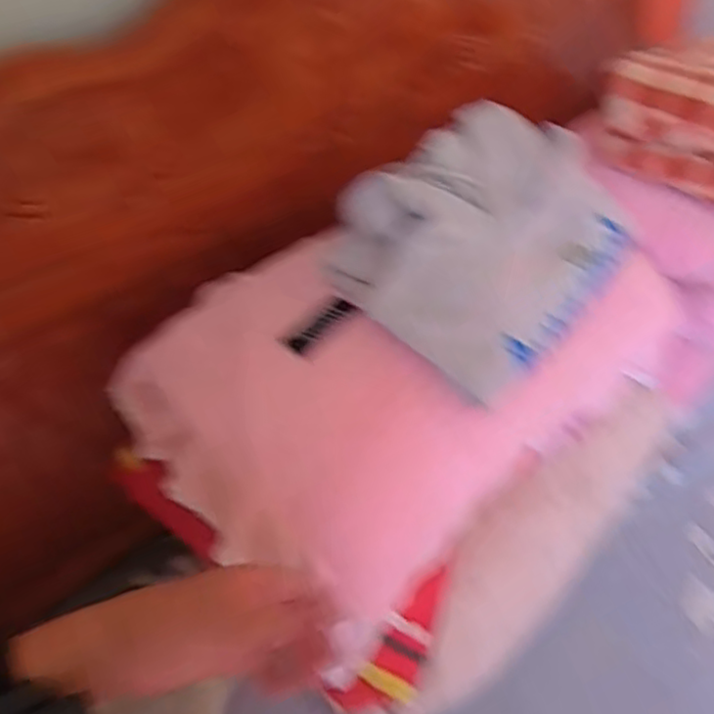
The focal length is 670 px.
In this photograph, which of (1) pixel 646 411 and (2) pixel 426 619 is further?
(1) pixel 646 411

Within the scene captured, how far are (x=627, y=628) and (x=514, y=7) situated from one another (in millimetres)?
1057

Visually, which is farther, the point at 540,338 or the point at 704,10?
the point at 704,10

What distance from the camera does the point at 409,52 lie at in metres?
1.058

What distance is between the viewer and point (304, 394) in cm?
69.6

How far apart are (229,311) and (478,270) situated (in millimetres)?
289

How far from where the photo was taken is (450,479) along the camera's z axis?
0.691 meters

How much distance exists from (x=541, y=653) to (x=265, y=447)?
46.2 cm

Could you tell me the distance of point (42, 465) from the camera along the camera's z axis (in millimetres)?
899

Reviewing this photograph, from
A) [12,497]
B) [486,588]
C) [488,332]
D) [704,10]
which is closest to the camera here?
[488,332]

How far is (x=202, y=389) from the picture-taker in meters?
0.709

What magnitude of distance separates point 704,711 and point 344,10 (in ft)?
3.326

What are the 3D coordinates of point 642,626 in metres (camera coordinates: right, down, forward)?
(0.376, 0.343, 0.917)

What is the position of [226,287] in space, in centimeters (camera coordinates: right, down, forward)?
(-15.4, -9.0, 83.1)

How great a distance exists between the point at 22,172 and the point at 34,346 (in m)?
0.203

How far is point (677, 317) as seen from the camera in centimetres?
96.3

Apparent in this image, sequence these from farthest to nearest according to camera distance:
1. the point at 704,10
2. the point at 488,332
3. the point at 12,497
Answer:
1. the point at 704,10
2. the point at 12,497
3. the point at 488,332

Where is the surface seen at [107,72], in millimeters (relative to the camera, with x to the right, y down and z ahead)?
(-269, -310, 718)

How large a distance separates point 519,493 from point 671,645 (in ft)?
1.023

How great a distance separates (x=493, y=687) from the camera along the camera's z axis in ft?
2.844

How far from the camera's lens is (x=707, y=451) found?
1109 millimetres

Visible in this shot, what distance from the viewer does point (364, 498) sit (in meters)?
0.694

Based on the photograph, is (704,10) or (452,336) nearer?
(452,336)
